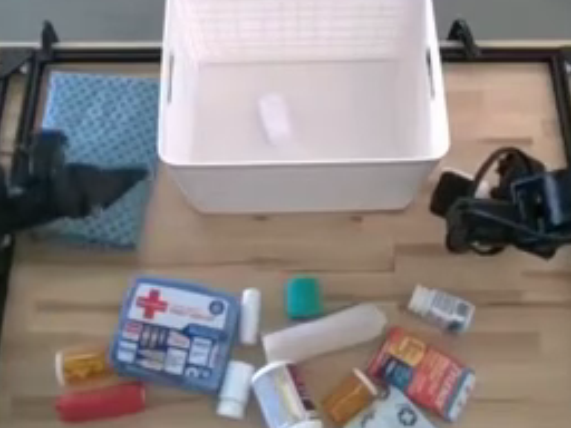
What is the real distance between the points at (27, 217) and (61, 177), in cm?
9.7
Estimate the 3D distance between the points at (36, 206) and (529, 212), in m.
0.572
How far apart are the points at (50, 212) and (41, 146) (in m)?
0.080
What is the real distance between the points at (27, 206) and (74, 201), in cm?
9.1
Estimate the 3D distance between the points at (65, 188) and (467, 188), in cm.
50.3
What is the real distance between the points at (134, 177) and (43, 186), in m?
0.108
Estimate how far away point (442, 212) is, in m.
0.930
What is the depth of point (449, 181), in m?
0.925
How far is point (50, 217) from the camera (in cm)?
84.9
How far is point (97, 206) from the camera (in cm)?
82.6
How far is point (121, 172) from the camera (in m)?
0.847
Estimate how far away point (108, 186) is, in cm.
84.2
